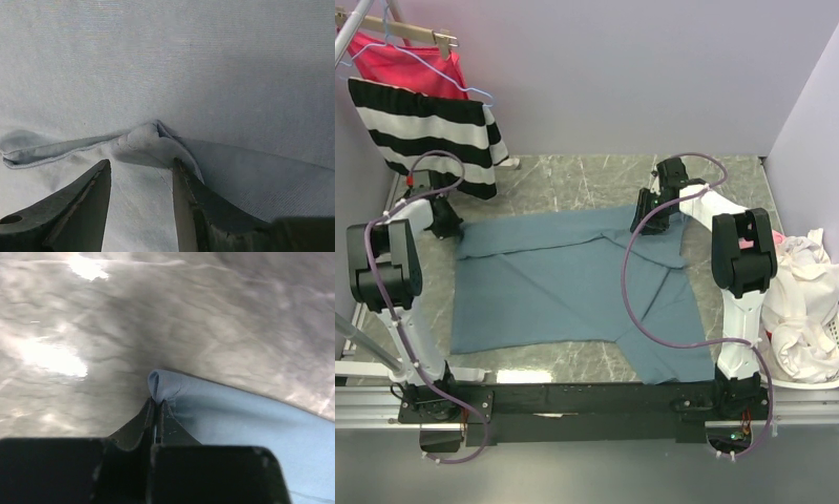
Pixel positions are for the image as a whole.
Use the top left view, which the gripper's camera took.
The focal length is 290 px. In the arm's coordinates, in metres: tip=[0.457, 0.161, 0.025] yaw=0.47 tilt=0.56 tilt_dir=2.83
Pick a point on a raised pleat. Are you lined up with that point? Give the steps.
Raised pleat: at (147, 136)
Going straight down, the gripper lands at: (150, 155)
Error right in the picture: about -0.002 m
Error up in the picture: about 0.012 m
Picture right, in the arm's axes = (cos(yaw), sin(yaw)) = (cos(0.47), sin(0.47)) = (0.892, 0.453)
Picture up, in the arm's axes = (-sin(yaw), cos(yaw)) = (-0.453, 0.892)
Move = error right * picture right + error up * picture up = -0.002 * (0.892, 0.453) + 0.012 * (-0.453, 0.892) = (-0.007, 0.010) m
Goal = tip + move = (0.457, 0.161) + (-0.007, 0.010) = (0.450, 0.171) m
Length of the move = sqrt((-0.007)^2 + 0.010^2) = 0.012 m
Lined up (within 0.02 m)? 0.012 < 0.02, so yes
